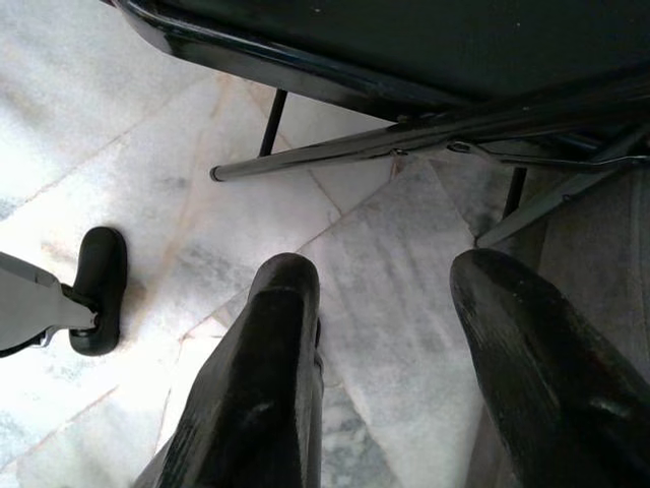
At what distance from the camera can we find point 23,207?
2.068 ft

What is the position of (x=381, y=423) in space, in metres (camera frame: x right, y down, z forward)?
(0.087, 0.288, 0.642)

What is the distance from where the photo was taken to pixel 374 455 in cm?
64.1

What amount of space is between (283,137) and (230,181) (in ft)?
0.353

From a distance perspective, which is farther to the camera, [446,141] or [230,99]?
[230,99]

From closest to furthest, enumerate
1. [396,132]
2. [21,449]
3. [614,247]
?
[396,132]
[614,247]
[21,449]

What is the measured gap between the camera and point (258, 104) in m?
0.635

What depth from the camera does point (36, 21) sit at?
2.058ft

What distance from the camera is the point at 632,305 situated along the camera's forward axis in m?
0.287

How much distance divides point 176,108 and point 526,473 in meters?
0.667

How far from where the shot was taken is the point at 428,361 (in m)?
0.646

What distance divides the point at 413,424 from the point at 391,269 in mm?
244

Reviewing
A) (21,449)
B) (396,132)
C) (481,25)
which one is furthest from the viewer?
(21,449)

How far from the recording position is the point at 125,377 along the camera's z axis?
2.055ft

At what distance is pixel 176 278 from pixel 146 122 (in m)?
0.244

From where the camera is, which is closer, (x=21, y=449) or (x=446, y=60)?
(x=446, y=60)

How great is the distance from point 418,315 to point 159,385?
16.34 inches

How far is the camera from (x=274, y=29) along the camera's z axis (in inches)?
9.12

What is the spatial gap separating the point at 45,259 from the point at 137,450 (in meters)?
0.325

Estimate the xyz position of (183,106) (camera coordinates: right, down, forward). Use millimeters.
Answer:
(-220, -205, 631)

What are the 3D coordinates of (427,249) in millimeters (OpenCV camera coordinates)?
(160, 16, 652)

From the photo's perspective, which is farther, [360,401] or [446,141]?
[360,401]

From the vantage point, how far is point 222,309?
0.636 metres
